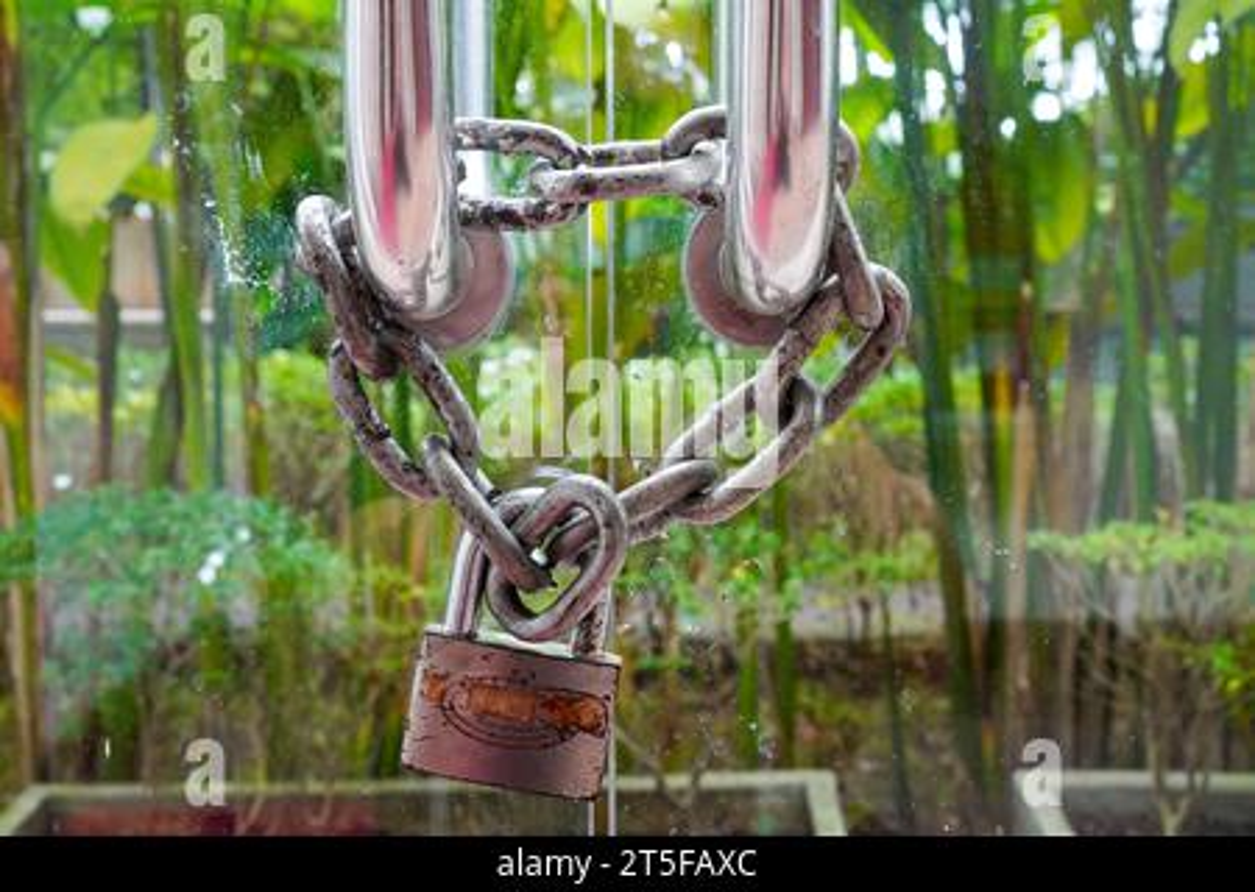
| camera depth of the rusty padlock | 626 mm |
| the padlock shackle distance from viewpoint | 613 mm |
| lens-to-spot at (779, 26) distance | 535 mm |
| the spot at (397, 280) camera range | 557 mm |
| the spot at (807, 126) depth | 538 mm |
| the spot at (442, 207) observed depth | 548 mm |
